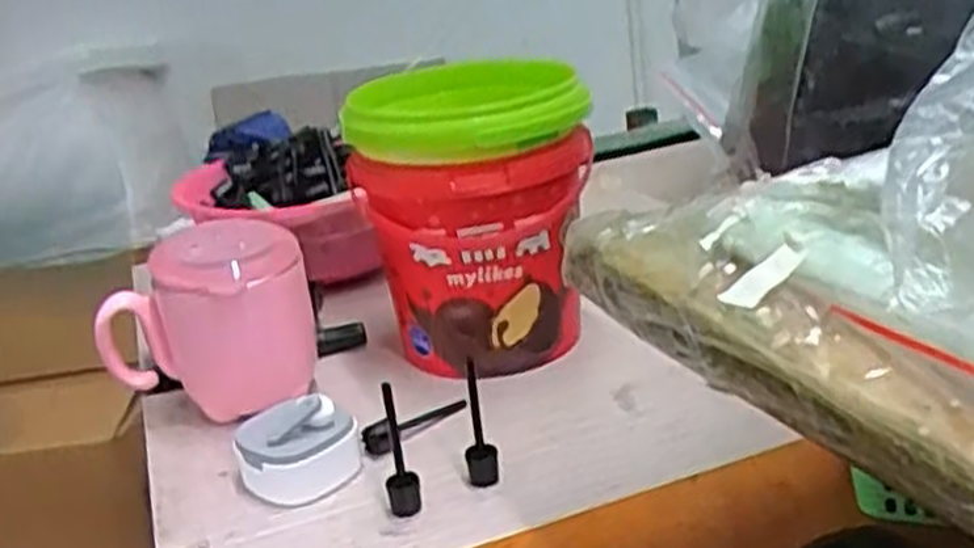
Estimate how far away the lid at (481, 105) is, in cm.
55.2
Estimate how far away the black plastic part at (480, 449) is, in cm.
46.8
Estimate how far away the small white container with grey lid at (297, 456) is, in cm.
49.2
